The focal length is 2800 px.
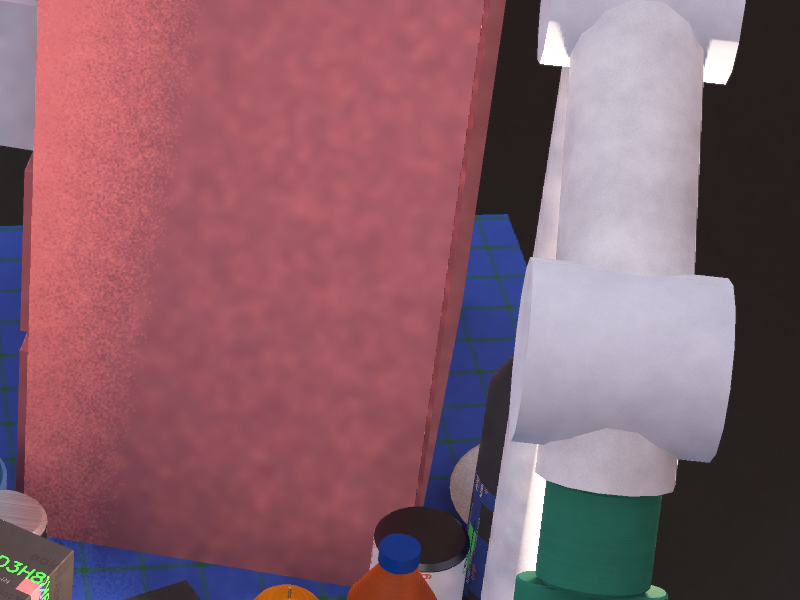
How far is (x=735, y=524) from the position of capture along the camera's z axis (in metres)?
3.431

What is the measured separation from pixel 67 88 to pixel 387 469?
40.1 centimetres

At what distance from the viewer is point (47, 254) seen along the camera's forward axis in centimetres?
209.3

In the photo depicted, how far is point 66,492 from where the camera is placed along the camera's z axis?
2.229m

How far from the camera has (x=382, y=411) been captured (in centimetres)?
213.9

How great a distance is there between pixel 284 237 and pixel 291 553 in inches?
12.09

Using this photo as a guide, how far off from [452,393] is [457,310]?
0.266 feet

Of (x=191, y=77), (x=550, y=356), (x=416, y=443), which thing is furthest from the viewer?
(x=416, y=443)

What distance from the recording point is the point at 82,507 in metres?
2.236

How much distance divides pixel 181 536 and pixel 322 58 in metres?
0.470

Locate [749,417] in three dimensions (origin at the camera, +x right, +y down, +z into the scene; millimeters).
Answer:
(450, 151, 3603)

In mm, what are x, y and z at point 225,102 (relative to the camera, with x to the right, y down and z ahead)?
(-124, -141, 1993)

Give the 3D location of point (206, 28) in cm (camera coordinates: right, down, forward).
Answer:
(-13.5, -19.0, 195.9)

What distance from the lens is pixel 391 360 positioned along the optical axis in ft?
6.920

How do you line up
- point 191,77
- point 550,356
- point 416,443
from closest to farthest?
point 550,356 → point 191,77 → point 416,443

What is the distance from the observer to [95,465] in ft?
7.246

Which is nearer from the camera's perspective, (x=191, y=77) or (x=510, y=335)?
(x=191, y=77)

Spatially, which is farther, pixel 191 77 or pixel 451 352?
pixel 451 352

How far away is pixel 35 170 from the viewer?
2.049m

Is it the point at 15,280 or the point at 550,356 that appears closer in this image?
the point at 550,356

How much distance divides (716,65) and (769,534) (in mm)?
1812

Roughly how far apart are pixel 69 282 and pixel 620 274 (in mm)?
649

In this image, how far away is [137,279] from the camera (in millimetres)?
2096
